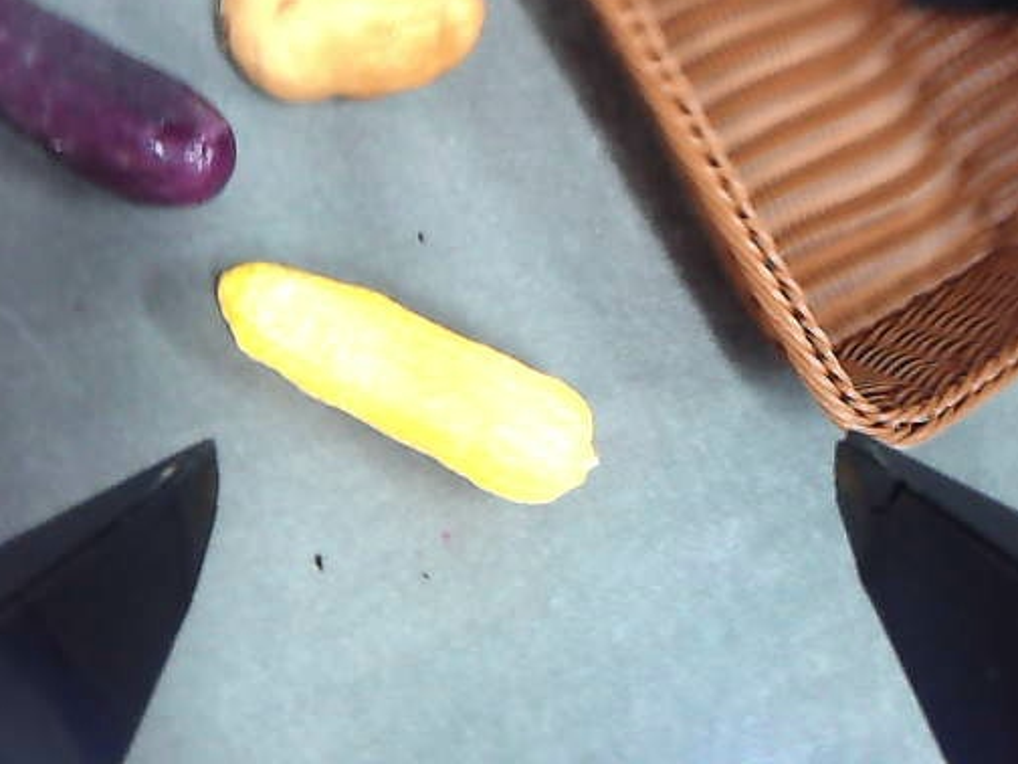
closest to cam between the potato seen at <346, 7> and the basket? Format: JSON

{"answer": "potato"}

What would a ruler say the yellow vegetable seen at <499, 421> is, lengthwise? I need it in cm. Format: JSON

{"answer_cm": 13.3}

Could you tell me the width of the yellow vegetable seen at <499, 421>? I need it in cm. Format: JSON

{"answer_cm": 3.8}

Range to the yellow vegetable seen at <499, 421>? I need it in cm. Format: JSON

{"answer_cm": 28.8}

